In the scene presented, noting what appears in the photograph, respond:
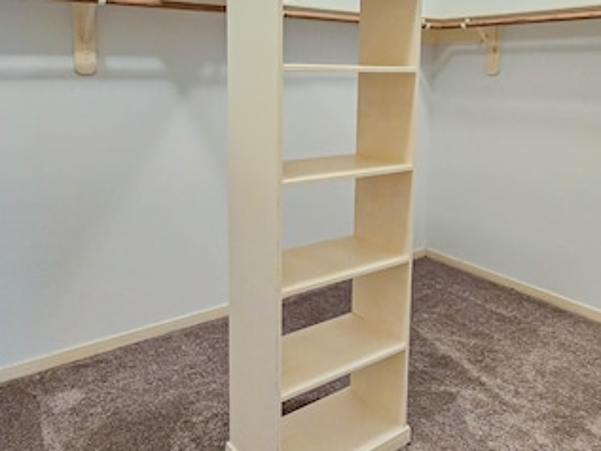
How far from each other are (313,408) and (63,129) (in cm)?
146

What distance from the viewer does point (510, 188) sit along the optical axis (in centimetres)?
298

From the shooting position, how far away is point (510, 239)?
3042mm

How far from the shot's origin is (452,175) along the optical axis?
3.27m

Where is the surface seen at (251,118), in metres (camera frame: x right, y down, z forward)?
(-0.14, -0.31, 1.37)

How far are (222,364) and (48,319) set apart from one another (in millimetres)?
763

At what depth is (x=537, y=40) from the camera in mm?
2662

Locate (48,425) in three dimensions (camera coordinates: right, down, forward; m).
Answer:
(-0.91, 0.69, 1.91)

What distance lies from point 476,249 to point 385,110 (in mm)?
1834

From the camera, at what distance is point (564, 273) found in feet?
9.32

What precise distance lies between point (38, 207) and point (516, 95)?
2508 mm

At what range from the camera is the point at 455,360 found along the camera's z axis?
7.80 feet

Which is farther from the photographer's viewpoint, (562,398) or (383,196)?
(562,398)

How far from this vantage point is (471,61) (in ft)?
9.84

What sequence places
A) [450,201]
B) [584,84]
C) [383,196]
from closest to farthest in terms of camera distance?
[383,196] < [584,84] < [450,201]

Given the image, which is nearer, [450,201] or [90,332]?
[90,332]

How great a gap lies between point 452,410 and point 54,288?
1.66 m

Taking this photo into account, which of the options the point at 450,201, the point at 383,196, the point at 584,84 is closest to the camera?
the point at 383,196

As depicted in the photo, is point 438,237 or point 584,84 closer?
point 584,84

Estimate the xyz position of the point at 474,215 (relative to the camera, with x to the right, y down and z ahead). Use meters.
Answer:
(1.06, -0.10, 3.20)

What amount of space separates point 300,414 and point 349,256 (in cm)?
62

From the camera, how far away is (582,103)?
2.57 metres

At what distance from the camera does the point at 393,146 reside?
1.67 m
